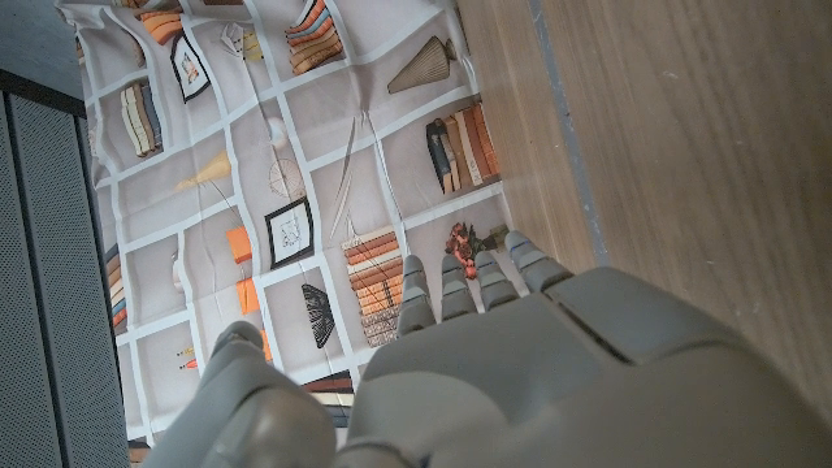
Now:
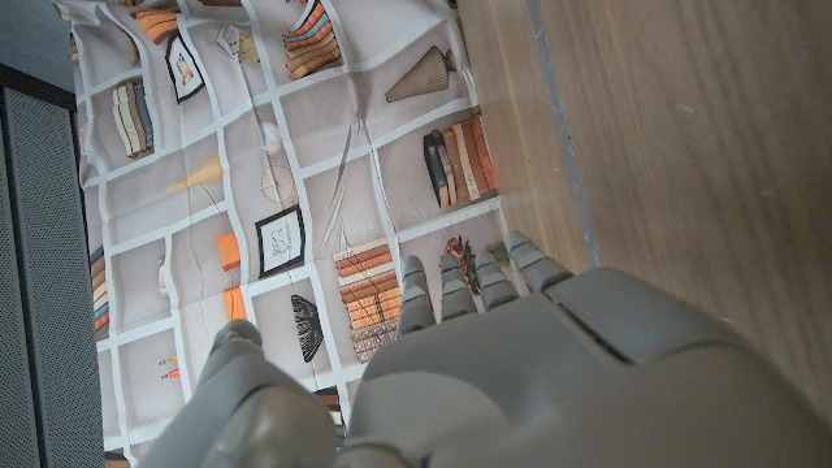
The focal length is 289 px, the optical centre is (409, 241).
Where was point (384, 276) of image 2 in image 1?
[391, 263]
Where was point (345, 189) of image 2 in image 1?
[351, 179]
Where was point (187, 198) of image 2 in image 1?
[198, 194]
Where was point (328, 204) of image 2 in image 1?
[334, 195]
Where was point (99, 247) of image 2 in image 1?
[113, 245]
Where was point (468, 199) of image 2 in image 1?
[471, 185]
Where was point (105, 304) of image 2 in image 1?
[122, 300]
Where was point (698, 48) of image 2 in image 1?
[680, 19]
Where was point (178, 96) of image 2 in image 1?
[185, 95]
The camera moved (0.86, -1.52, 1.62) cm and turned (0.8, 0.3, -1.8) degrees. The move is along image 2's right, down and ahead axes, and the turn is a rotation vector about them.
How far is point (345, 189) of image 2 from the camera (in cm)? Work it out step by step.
Same point in image 1: (351, 179)
Lens distortion: small
Corrected for the turn = (351, 179) rotated by (-0.8, -0.3, 1.8) degrees = (352, 181)
Disparity in y = 181 - 189 = -8 px, too small to triangulate
Estimated depth: about 54.0 cm
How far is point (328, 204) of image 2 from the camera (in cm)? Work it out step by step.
Same point in image 1: (334, 195)
Lens distortion: small
Corrected for the turn = (334, 195) rotated by (-0.8, -0.3, 1.8) degrees = (334, 197)
Disparity in y = 197 - 204 = -7 px, too small to triangulate
Estimated depth: about 54.1 cm
